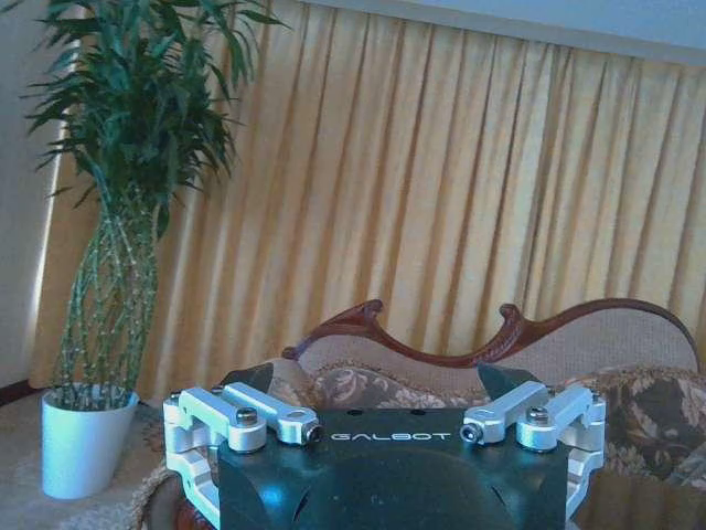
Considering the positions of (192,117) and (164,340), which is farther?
(164,340)

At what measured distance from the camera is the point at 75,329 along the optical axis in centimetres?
165.1

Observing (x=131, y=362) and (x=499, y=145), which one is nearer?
(x=131, y=362)

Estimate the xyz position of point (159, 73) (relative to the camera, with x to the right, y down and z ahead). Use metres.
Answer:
(-0.719, -0.722, 1.583)

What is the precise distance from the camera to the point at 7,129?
1968mm

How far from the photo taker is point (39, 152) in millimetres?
2129

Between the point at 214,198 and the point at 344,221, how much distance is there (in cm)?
71.5

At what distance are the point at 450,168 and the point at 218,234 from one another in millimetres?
1289

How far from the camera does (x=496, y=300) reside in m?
2.253

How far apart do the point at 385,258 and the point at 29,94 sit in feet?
6.237

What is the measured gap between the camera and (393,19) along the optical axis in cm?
230.5

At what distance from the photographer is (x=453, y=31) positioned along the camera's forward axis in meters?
2.299

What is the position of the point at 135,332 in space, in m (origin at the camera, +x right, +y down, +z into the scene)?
(-0.906, 0.259, 1.778)

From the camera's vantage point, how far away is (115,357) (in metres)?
1.773

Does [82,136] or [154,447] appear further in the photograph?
[154,447]

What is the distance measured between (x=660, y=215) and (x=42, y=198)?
326.9cm

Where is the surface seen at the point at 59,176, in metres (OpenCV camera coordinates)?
(-1.576, -0.499, 2.289)

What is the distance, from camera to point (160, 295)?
2.288 meters

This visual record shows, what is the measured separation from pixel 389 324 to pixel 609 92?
1714mm

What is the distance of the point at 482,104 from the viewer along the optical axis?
2.307 meters

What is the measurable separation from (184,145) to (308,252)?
34.83 inches
